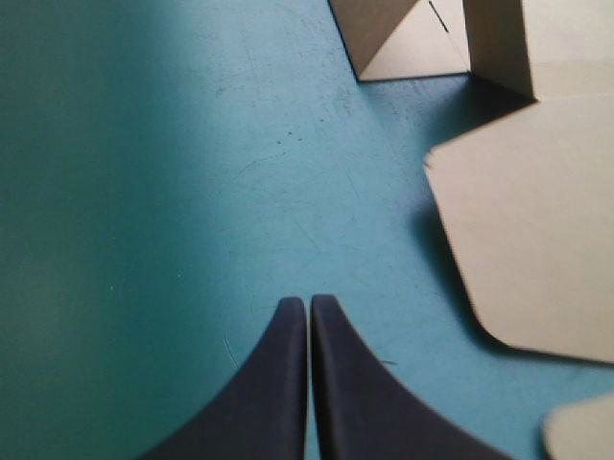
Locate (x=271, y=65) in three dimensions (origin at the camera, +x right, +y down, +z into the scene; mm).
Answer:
(-31, -134, 453)

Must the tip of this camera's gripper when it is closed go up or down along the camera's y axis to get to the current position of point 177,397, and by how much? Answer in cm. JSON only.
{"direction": "down", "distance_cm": 7.3}

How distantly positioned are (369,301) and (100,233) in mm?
187

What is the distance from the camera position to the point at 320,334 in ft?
0.312

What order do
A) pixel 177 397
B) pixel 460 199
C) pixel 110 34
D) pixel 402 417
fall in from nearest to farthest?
pixel 402 417 < pixel 177 397 < pixel 460 199 < pixel 110 34

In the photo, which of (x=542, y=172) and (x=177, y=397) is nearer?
(x=177, y=397)

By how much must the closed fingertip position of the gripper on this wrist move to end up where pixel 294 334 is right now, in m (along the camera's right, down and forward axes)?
(-0.003, -0.006, -0.025)

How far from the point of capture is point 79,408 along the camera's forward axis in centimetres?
25.5

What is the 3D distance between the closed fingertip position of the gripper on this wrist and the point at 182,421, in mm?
171

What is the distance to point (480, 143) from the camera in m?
0.382

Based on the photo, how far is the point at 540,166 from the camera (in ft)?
1.211

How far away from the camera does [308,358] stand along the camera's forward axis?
4.11 inches

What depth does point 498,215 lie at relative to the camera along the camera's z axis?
0.338 meters

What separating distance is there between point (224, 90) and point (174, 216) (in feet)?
0.472

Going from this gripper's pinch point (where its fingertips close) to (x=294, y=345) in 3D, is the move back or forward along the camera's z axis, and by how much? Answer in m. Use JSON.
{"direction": "back", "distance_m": 0.029}

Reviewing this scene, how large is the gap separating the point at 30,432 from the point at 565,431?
0.931 ft

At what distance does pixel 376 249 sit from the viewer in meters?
0.328

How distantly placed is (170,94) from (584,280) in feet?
1.150

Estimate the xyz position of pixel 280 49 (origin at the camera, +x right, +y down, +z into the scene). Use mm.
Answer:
(-23, -155, 469)

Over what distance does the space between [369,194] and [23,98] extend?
301 mm

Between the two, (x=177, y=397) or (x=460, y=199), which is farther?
(x=460, y=199)

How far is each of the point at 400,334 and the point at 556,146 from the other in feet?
0.697

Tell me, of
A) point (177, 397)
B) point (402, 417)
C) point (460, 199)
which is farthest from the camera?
point (460, 199)

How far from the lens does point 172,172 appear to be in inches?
14.30

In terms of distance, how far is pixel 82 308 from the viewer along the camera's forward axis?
0.954ft

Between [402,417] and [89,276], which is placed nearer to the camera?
[402,417]

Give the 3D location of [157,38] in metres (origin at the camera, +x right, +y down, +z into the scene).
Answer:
(-0.143, -0.164, 0.469)
